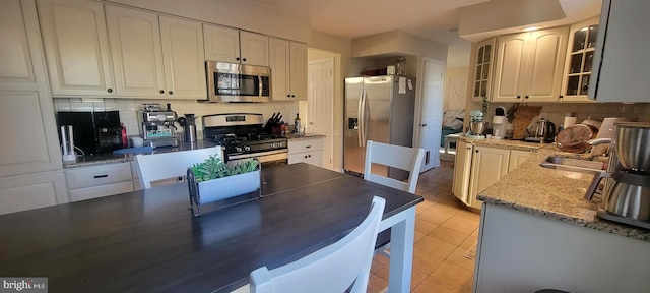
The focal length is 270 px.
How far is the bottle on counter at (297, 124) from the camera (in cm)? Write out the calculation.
Endpoints: (297, 113), (297, 133)
True size ~ 29.1 cm
Apparent size = 133 - 113 = 20 px
Depth = focal length * true size / apparent size = 270 * 29.1 / 20 = 392.9 cm
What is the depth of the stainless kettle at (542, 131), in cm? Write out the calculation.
Endpoints: (526, 130), (556, 130)
True size ~ 31.4 cm
Apparent size = 556 - 526 = 30 px
Depth = focal length * true size / apparent size = 270 * 31.4 / 30 = 282.6 cm
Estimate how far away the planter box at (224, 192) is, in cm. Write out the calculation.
Endpoints: (188, 191), (261, 192)
True size ~ 30.2 cm
Apparent size = sqrt((261 - 188)**2 + (192 - 191)**2) = 73 px
Depth = focal length * true size / apparent size = 270 * 30.2 / 73 = 111.7 cm
